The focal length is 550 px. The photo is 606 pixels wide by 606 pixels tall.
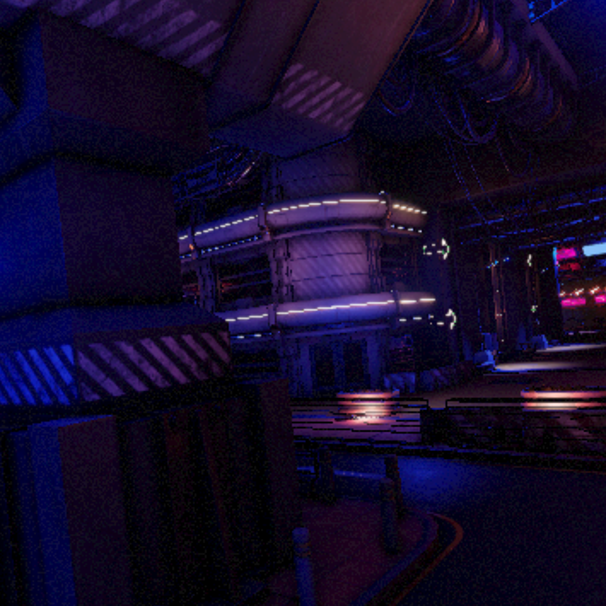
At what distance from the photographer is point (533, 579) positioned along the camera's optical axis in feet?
24.6

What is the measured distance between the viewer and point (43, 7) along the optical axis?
626 cm

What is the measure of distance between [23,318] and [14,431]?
164 centimetres

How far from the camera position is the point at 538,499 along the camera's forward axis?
1065 centimetres

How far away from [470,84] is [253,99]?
11.0 meters

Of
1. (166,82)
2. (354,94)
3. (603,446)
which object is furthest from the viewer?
(603,446)

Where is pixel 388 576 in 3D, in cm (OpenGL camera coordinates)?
(111, -370, -732)

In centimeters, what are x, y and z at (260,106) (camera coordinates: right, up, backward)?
(-83, 341, -986)

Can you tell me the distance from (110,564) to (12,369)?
3.01m

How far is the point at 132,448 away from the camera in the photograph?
6.07 meters

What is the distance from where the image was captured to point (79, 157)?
6.90 m

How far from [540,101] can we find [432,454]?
48.3ft

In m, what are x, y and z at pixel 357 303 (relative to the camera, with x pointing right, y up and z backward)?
(2.27, -0.10, -25.33)

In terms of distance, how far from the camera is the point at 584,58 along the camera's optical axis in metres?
27.3

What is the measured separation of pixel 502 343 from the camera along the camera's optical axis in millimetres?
39366

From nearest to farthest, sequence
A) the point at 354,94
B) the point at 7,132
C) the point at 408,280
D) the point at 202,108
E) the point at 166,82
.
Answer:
the point at 7,132
the point at 166,82
the point at 202,108
the point at 354,94
the point at 408,280

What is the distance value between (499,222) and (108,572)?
31.4 metres

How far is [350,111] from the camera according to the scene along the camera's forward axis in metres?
11.7

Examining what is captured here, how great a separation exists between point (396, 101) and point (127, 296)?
2061cm

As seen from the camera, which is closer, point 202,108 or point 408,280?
point 202,108

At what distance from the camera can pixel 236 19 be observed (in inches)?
325

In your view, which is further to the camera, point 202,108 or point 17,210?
point 202,108

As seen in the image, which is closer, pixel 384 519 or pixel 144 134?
pixel 144 134
